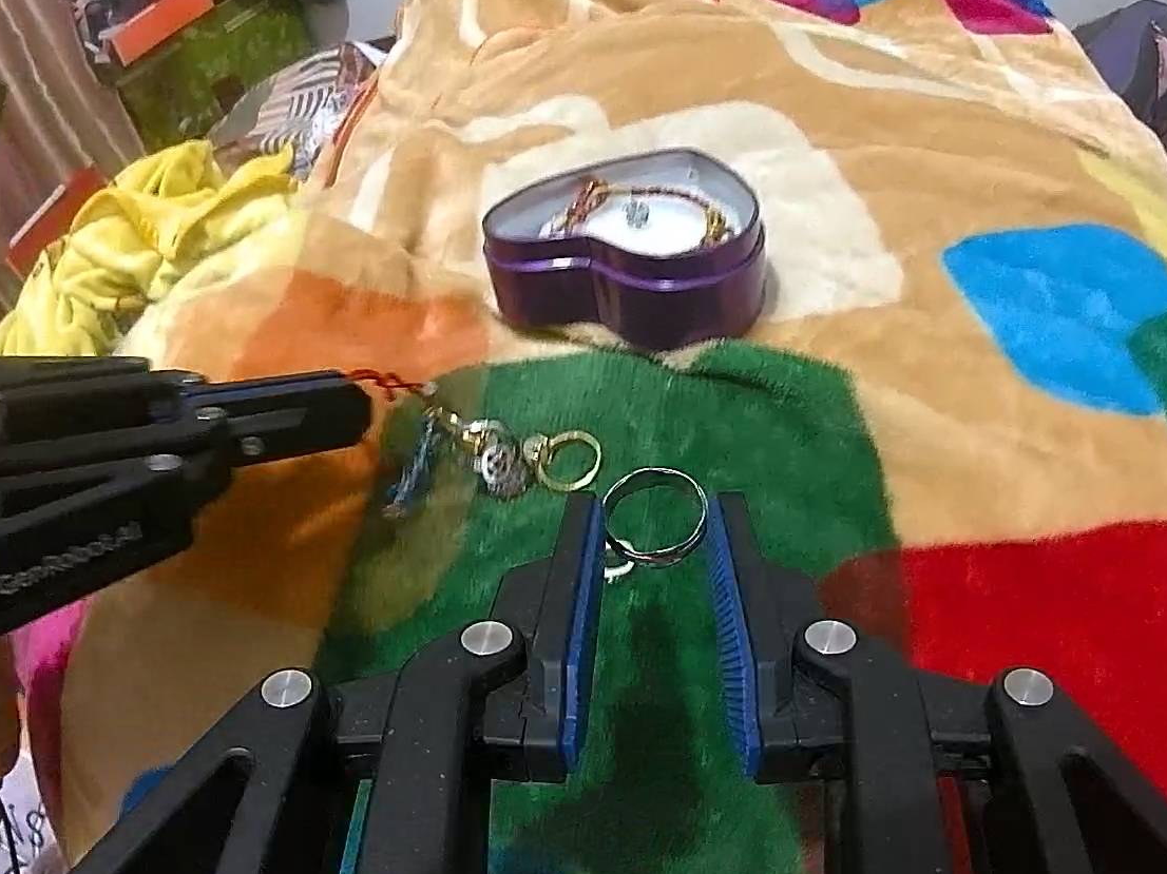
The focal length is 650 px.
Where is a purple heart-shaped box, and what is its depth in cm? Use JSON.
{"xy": [668, 291], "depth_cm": 19.1}
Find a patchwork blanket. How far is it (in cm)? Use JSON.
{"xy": [1009, 401], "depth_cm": 16.5}
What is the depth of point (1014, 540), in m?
0.134
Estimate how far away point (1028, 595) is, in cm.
12.4
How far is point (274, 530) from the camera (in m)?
0.160
